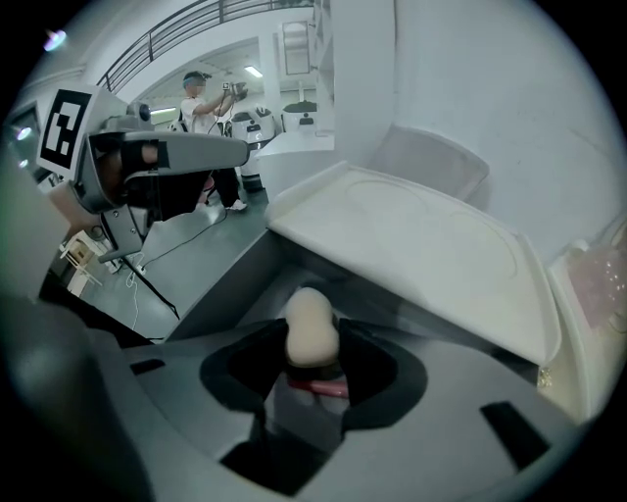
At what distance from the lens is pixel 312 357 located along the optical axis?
0.081m

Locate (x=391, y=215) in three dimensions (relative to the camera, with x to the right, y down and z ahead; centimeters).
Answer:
(6.1, -2.6, 10.5)

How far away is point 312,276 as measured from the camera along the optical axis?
0.470 ft

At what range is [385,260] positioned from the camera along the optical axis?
0.079 metres

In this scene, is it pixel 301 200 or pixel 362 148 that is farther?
pixel 362 148

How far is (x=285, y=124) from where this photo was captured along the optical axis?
1.412 metres

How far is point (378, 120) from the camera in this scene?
1.506 ft

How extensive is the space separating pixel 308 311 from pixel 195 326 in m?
0.082

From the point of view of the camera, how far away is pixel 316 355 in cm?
8.1

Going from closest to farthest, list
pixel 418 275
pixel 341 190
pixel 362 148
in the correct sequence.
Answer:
pixel 418 275, pixel 341 190, pixel 362 148

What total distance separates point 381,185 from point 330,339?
14.8 centimetres

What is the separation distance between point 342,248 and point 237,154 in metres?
0.119

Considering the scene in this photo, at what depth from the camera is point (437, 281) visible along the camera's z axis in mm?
66

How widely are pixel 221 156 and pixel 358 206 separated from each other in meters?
0.120

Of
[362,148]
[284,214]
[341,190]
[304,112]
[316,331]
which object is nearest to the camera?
[316,331]

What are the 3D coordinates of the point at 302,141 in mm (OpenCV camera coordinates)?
(-60, -615, 736)

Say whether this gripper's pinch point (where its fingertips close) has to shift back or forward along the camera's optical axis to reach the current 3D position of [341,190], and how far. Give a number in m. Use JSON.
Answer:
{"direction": "forward", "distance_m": 0.027}

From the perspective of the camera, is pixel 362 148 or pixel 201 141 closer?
pixel 201 141

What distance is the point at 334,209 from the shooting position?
0.114 m

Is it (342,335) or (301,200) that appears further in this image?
(301,200)

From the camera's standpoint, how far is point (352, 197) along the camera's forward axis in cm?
12.5

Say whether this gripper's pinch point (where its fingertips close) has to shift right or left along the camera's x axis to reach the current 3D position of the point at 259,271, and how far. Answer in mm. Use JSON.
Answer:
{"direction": "left", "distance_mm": 38}

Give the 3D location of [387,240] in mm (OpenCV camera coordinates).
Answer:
(48, -5, 89)

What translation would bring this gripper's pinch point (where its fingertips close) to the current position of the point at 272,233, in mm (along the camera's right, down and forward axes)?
(-25, -65, 10)

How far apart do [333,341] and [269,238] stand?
0.292ft

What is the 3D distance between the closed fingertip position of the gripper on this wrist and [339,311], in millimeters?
33
